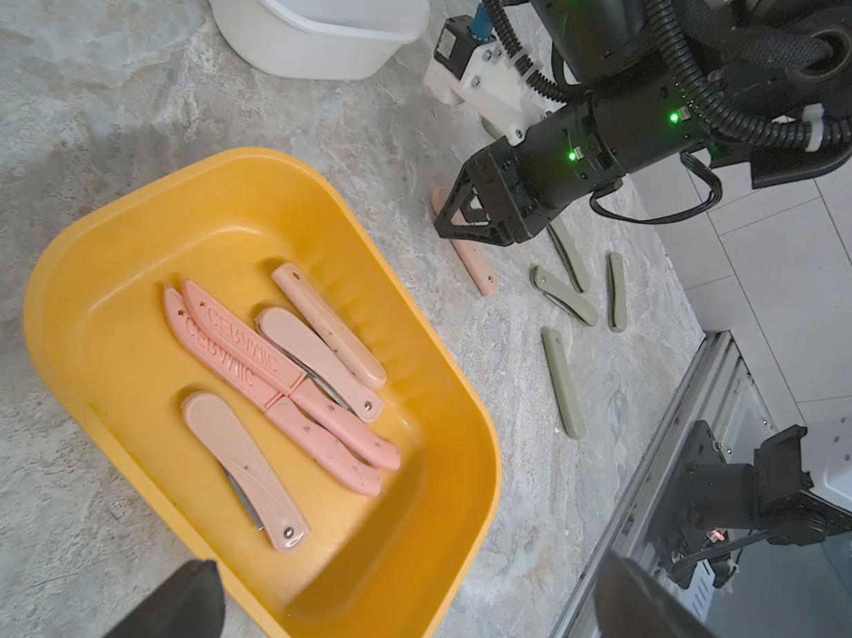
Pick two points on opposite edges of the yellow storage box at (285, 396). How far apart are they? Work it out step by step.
True size: about 23.9 cm
Opposite edges: (115, 201), (456, 593)
Size in the image = sqrt((456 - 115)^2 + (593 - 201)^2) = 520 px
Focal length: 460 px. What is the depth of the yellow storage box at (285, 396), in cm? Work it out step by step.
Depth = focal length * true size / size in the image = 460 * 23.9 / 520 = 21.1 cm
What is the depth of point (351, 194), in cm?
35.0
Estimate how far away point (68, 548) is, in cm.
20.6
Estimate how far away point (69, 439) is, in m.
0.22
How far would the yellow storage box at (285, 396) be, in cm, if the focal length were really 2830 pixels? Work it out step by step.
Depth = focal length * true size / size in the image = 2830 * 23.9 / 520 = 130.1 cm
